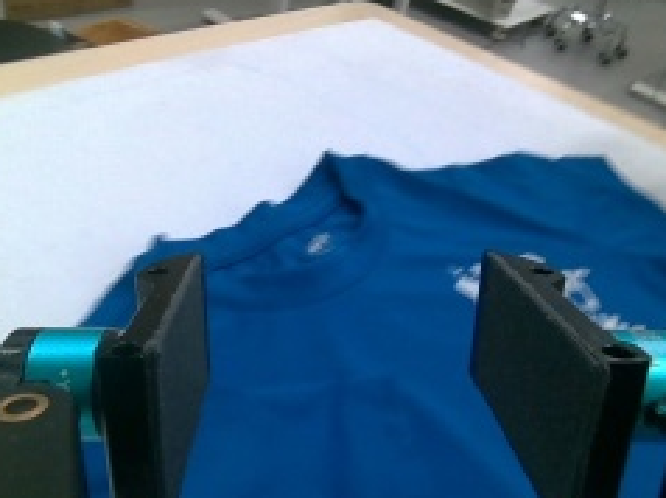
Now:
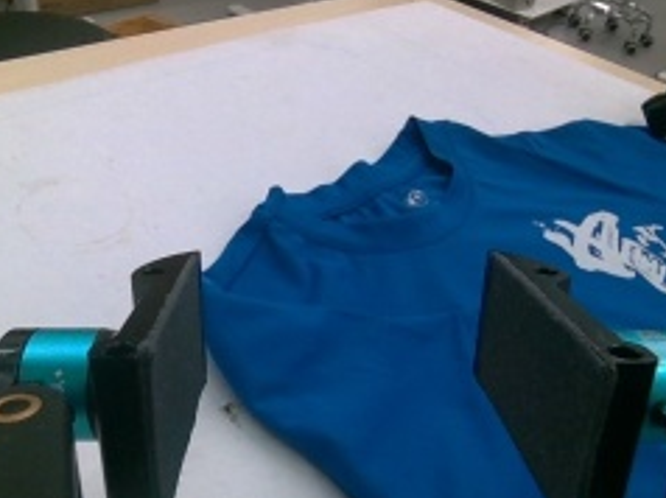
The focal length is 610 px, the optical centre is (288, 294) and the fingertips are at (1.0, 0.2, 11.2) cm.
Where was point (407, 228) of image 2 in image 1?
[304, 279]
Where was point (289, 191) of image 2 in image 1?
[180, 237]
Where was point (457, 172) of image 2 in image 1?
[369, 212]
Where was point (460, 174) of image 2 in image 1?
[372, 215]
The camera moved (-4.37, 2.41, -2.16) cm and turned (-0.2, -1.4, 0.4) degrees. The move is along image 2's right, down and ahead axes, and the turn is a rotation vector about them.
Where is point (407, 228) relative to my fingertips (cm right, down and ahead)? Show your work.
Match in image 1: (304, 279)
Lens distortion: small
Without the rotation = (304, 279) rotated by (0.2, 1.4, -0.4) degrees = (319, 277)
Parallax in x = 319 − 407 = -88 px
Pixels from centre = 319 − 288 = 31 px
Depth = (focal length × move right − pixels from centre × move ahead) / parallax = (610 × (-4.37) − 31 × (-2.16)) / (-88) = (-2665.7 − (-66.96)) / (-88) = -2598.74 / (-88) = 29.5 cm
Right of the camera = (x − centre x) × depth / focal length = (407 − 288) × 29.5 / 610 = 5.8 cm
Down from the camera = (y − centre y) × depth / focal length = (228 − 294) × 29.5 / 610 = -3.2 cm
Offset = (right, down, depth) − fingertips = (5.8, -3.2, 29.5) − (1.0, 0.2, 11.2) = (4.8, -3.4, 18.3) cm
Is that point where the fingertips would close? no
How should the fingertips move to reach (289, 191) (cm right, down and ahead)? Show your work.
Match in image 1: (180, 237)
Lens distortion: small
Without the rotation = (180, 237) rotated by (0.2, 1.4, -0.4) degrees = (195, 236)
Parallax in x = 195 − 289 = -94 px
Pixels from centre = 195 − 288 = -93 px
Depth = (focal length × move right − pixels from centre × move ahead) / parallax = (610 × (-4.37) − (-93) × (-2.16)) / (-94) = (-2665.7 − 200.88) / (-94) = -2866.58 / (-94) = 30.5 cm
Right of the camera = (x − centre x) × depth / focal length = (289 − 288) × 30.5 / 610 = 0.1 cm
Down from the camera = (y − centre y) × depth / focal length = (191 − 294) × 30.5 / 610 = -5.2 cm
Offset = (right, down, depth) − fingertips = (0.1, -5.2, 30.5) − (1.0, 0.2, 11.2) = (-0.9, -5.4, 19.3) cm
Is that point where the fingertips would close? no
